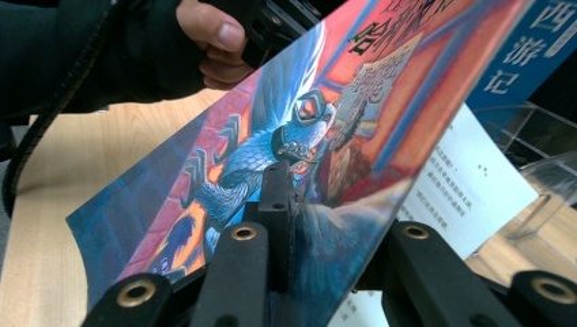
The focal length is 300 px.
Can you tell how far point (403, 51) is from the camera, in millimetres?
About 81 millimetres.
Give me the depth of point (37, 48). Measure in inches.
About 10.0 inches.
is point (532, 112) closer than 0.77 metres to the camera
Yep.
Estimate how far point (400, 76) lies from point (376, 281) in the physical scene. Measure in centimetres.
About 5.5 centimetres.
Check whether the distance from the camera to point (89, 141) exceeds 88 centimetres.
Nope.
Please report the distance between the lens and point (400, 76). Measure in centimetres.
About 7.9 centimetres.
